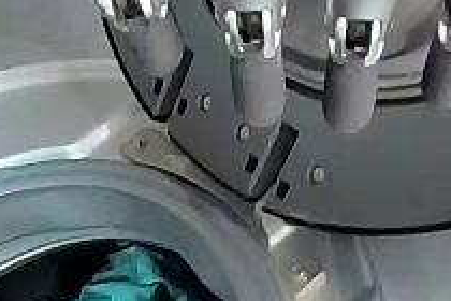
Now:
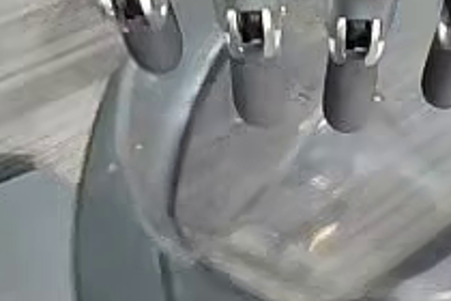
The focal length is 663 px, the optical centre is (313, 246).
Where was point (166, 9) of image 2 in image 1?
on the gripper
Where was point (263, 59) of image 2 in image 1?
on the gripper
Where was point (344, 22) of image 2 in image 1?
on the gripper
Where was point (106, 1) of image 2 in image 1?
on the gripper
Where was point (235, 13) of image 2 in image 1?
on the gripper
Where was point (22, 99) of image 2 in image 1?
out of view
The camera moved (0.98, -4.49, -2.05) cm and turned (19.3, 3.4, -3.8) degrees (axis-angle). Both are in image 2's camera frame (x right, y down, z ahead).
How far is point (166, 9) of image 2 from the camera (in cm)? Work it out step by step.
Match in image 1: it moves with the camera, so can't triangulate
Depth by eye ≈ 15.7 cm
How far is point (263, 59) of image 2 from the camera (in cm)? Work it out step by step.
Match in image 1: it moves with the camera, so can't triangulate
Depth by eye ≈ 16.4 cm
